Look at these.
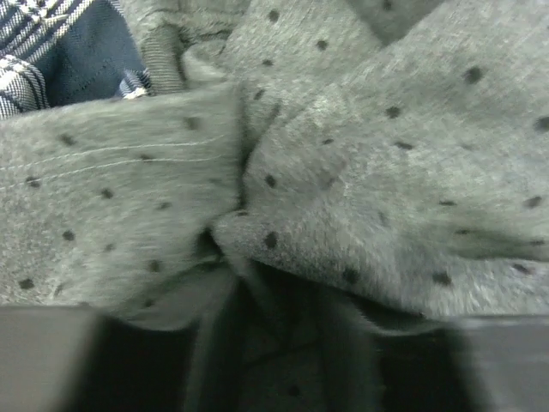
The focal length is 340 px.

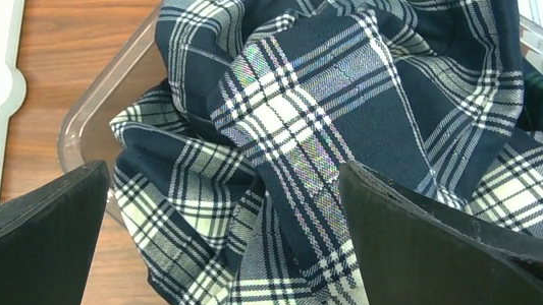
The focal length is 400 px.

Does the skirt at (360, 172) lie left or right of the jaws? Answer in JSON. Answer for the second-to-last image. {"value": "right"}
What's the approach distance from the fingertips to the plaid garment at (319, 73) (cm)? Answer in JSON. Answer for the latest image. {"value_cm": 5.9}
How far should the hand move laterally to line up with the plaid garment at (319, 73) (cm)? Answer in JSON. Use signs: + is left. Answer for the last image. {"left_cm": -4.7}
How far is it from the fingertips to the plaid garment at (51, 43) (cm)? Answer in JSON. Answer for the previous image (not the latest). {"value_cm": 13.7}
